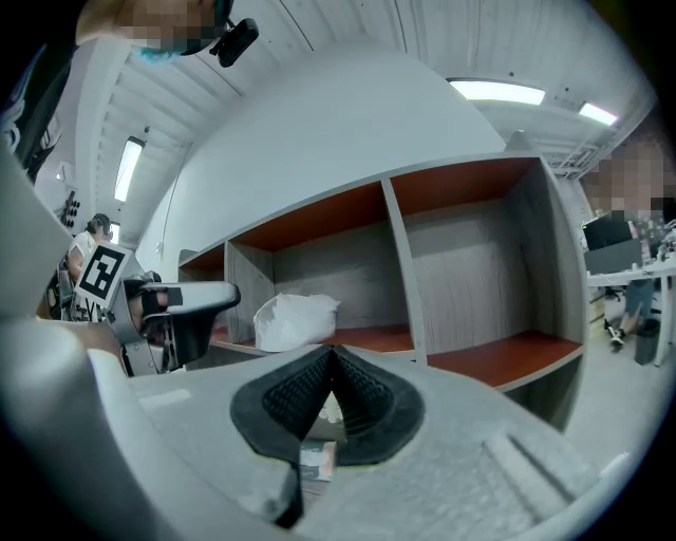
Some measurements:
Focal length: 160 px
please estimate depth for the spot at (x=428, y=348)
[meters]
0.257 m.
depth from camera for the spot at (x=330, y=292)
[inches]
13.2 in.
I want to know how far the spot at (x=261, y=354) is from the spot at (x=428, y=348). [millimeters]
291 mm.
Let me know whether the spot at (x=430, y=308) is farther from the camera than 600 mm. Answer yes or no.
No.
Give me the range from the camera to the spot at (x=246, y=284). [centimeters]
30.5 cm.
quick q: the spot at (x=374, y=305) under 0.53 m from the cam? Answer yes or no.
Yes.
